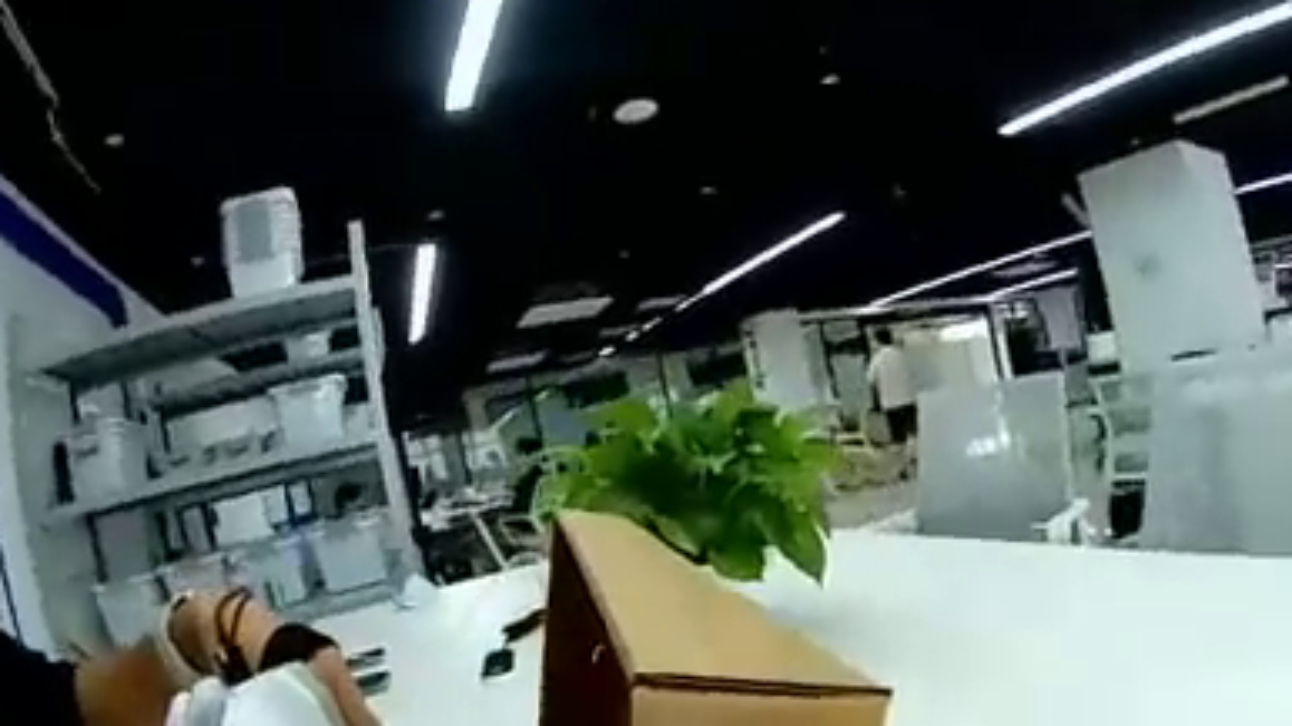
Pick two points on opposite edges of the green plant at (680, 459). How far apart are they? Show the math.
Real size ≈ 27.8 cm
Edges: (596, 429), (825, 512)
Size in the image = √((825 − 596)² + (512 − 429)²) = 244 px
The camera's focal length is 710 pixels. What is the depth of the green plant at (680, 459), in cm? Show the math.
Depth = focal length × real size / size in the image = 710 × 27.8 / 244 = 80.9 cm
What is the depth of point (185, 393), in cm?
308.2
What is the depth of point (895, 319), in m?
5.264
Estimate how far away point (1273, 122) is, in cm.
349.6
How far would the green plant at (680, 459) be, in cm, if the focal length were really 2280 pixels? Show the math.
Depth = focal length × real size / size in the image = 2280 × 27.8 / 244 = 259.8 cm
